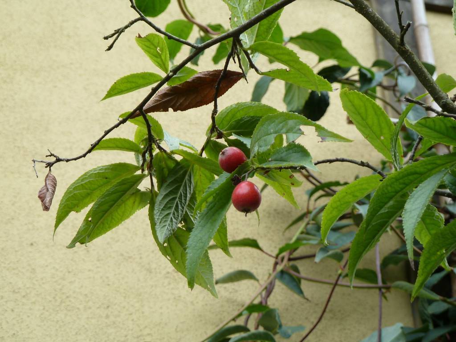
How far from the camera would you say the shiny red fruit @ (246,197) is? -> Roughly 20 inches
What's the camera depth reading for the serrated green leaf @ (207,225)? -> Roughly 19 inches
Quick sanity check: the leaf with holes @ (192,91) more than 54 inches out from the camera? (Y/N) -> N
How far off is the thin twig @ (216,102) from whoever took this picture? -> Roughly 22 inches
